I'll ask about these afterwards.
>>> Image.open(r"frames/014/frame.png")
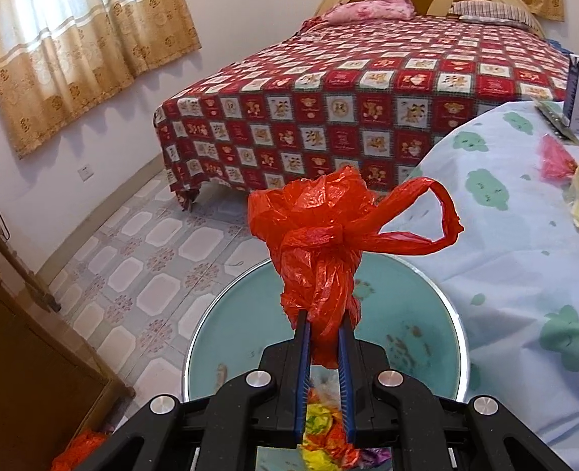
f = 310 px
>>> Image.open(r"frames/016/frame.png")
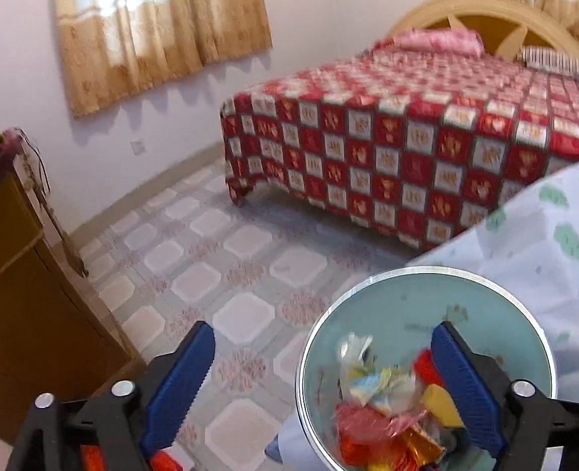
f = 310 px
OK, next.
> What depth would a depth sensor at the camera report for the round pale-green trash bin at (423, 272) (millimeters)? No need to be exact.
286 millimetres
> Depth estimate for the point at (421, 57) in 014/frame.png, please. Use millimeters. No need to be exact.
694 millimetres
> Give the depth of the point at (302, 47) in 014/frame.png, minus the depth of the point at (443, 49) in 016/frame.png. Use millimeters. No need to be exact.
-384 millimetres
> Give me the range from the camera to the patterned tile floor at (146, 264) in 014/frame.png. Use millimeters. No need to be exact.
1341 millimetres
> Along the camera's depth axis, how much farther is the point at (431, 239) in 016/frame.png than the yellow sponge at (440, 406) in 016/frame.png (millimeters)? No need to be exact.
646 millimetres
